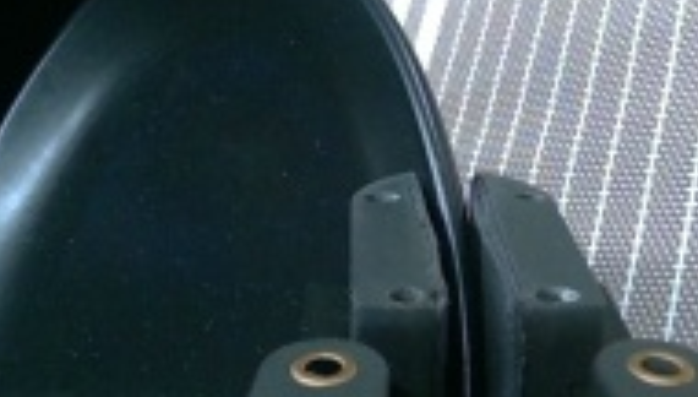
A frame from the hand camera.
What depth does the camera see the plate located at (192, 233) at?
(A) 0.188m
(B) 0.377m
A
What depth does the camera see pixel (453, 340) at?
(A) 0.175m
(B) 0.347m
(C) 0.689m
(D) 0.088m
D
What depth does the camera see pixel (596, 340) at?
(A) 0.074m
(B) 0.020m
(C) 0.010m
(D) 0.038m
A
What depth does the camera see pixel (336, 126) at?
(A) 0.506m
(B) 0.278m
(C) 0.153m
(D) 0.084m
C
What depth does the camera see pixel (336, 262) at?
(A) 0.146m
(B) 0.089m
A
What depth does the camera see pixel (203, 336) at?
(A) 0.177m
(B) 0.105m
A
